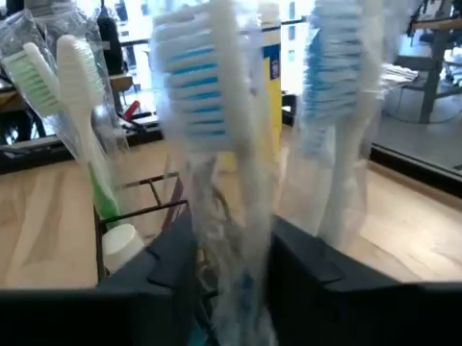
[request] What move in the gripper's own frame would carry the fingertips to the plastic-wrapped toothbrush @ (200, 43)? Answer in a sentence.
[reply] I'd say 1.0 centimeters left, 5.8 centimeters up and 2.2 centimeters back.
